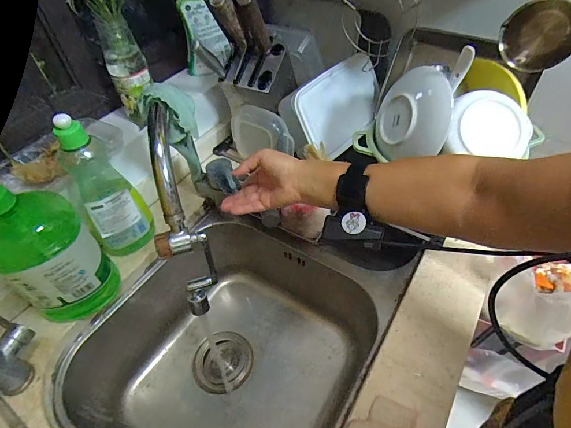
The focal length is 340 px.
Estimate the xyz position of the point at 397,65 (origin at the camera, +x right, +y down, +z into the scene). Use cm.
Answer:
(24.2, -32.2, 73.6)

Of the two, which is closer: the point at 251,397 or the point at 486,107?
the point at 486,107

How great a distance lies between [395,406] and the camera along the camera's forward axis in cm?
41.6

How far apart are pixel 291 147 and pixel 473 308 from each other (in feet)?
1.316

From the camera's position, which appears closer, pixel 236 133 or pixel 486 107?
pixel 486 107

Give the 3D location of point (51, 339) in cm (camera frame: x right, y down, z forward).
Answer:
(-34.0, 18.1, 49.3)

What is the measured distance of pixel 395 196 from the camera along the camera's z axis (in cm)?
37.5

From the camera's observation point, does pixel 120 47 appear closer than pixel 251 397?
Yes

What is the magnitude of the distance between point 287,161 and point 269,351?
16.19 inches

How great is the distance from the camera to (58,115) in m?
0.412

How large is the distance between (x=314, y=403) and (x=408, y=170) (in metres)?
0.461

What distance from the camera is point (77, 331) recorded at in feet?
1.691

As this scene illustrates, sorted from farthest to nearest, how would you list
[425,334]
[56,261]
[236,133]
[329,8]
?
[236,133] > [329,8] > [425,334] > [56,261]

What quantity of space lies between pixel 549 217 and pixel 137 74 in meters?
0.575

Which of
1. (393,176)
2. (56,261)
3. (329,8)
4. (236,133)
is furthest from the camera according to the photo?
(236,133)

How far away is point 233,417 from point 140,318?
0.262m

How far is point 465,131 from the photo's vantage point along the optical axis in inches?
18.25

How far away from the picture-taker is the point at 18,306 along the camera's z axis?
511 millimetres

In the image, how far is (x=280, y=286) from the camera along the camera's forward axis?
73.6 centimetres

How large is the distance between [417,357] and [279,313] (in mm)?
324

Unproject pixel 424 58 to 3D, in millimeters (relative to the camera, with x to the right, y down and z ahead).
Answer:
(284, -319, 696)

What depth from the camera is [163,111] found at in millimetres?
402

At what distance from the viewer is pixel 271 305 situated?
726 millimetres
